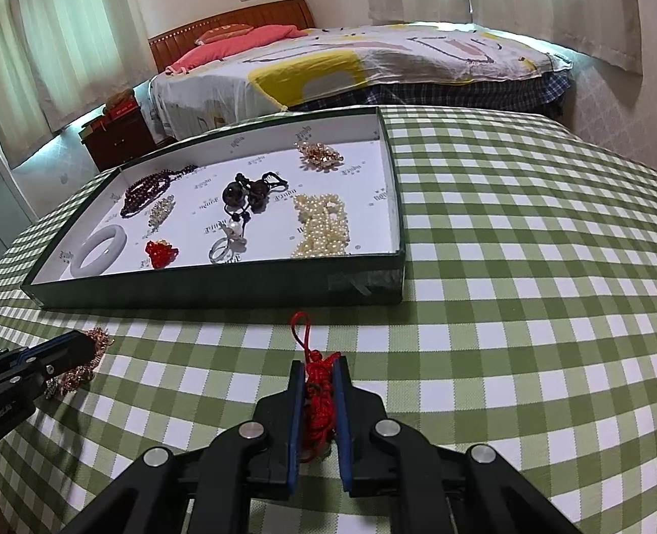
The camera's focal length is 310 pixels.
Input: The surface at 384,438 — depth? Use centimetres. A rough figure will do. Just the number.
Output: 7
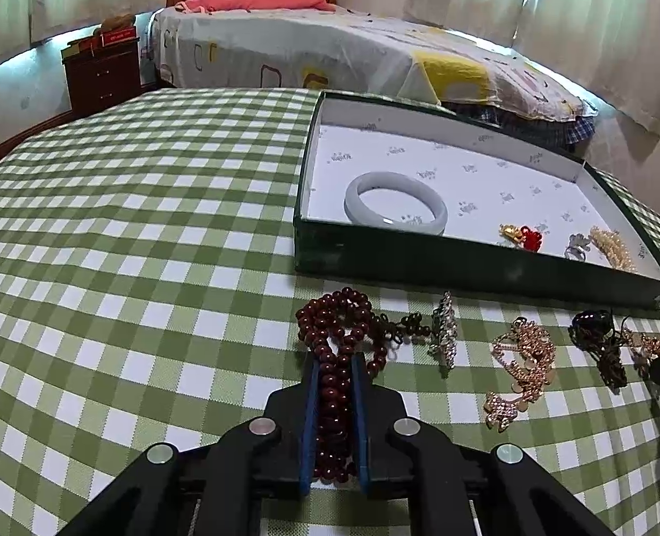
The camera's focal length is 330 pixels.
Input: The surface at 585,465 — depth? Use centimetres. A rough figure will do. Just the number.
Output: 10
